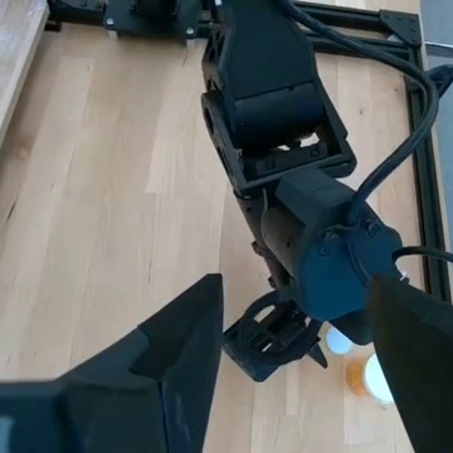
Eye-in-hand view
Operator: What's the depth to the white cap at <371, 381>?
Robot: 14.5 inches.
Operator: Give the horizontal offset in the image from the fingertips to the white cap at <371, 381>.
Robot: 3.7 inches to the right.
Operator: End effector frame, image vertical: up or down toward the white cap at <371, 381>?
Robot: Down.
